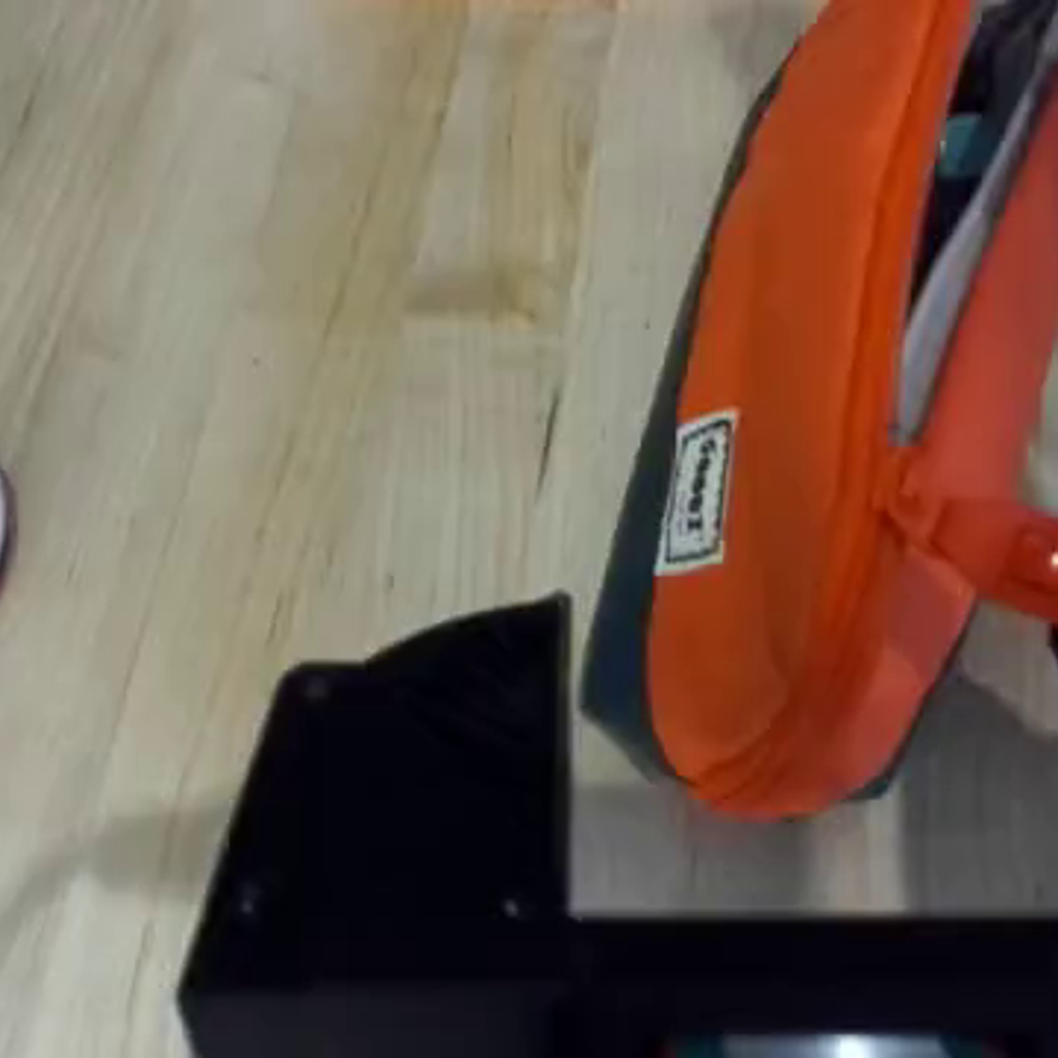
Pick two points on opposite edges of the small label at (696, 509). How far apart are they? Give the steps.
Real span ≈ 3.6 cm
Edge pixels: (687, 570), (712, 413)
Span in the image = √((712 − 687)² + (570 − 413)²) = 159 px
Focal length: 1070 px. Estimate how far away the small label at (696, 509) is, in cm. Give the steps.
Distance = focal length × real span ÷ span in the image = 1070 × 3.6 ÷ 159 = 24.2 cm
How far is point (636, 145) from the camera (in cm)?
32.6
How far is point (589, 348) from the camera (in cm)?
30.1
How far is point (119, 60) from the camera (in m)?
0.33
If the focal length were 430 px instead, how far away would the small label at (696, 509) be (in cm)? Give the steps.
Distance = focal length × real span ÷ span in the image = 430 × 3.6 ÷ 159 = 9.7 cm
